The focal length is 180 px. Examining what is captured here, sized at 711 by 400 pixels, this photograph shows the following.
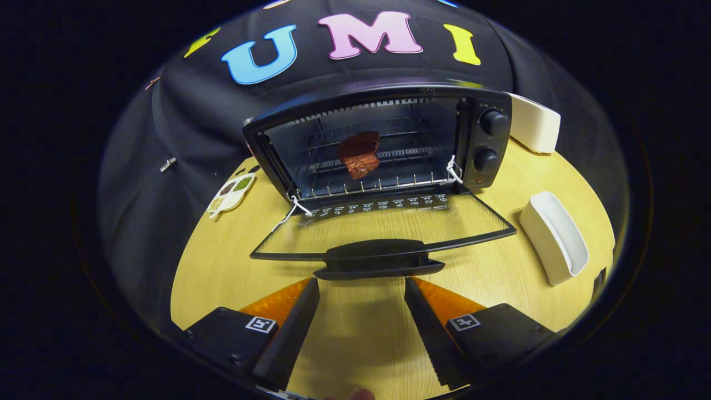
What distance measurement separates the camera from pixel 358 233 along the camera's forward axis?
25.3 centimetres

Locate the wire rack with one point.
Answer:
[366, 186]

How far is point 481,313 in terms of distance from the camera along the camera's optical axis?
0.210ft

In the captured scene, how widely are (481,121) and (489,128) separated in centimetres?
1.3

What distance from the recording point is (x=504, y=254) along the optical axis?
0.176 metres

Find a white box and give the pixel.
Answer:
(534, 129)

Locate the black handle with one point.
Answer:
(377, 258)

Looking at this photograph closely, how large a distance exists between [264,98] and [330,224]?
625mm

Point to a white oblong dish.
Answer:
(555, 236)

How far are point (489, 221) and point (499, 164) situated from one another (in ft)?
0.329

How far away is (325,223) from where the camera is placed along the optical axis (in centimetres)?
27.7

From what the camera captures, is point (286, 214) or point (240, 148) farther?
point (240, 148)

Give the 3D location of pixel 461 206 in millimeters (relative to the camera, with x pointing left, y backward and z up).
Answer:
(-155, -250, 2)

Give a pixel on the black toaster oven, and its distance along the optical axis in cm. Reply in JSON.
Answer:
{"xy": [483, 139], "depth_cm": 17.8}

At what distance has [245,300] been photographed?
19.9cm

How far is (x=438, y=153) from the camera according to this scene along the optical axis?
0.904ft

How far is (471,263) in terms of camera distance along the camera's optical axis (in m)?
0.184

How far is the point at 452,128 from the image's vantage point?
0.190 metres

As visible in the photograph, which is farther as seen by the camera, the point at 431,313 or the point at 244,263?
the point at 244,263

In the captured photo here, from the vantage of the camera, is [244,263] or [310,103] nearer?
[310,103]

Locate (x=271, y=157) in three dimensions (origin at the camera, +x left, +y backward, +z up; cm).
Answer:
(11.6, -20.9, 7.5)

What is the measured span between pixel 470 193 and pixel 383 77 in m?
0.570
